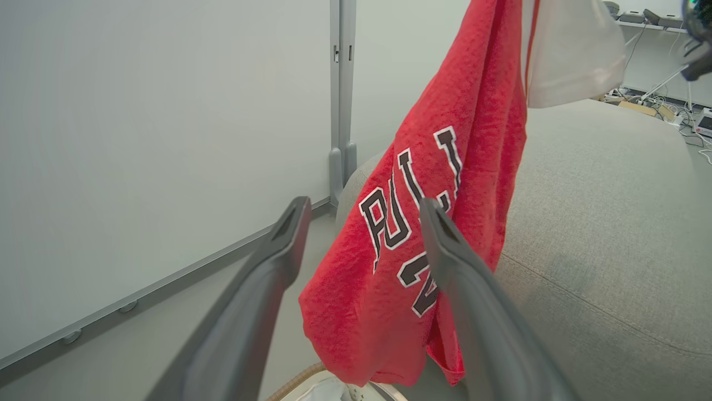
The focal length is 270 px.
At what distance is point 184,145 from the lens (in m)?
0.491

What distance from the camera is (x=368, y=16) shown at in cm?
67.0

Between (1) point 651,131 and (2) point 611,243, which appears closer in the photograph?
(2) point 611,243

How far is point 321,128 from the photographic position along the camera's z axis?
0.715 meters

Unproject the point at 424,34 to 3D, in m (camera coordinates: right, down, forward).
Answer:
(0.216, -0.500, 0.855)

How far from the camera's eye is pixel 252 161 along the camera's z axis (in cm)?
60.8

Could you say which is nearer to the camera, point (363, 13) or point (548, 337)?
point (548, 337)

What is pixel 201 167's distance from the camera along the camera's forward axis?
532mm

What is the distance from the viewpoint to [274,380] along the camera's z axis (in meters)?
0.481

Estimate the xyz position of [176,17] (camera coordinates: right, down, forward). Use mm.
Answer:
(-278, -268, 402)

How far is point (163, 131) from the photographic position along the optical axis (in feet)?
1.499

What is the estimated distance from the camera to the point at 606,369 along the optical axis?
26.8 centimetres

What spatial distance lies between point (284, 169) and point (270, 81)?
211 millimetres

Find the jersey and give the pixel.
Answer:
(445, 167)

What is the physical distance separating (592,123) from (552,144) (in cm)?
22.8

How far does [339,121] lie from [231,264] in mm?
478

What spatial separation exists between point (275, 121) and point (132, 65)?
0.268 meters

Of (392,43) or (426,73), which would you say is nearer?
(392,43)
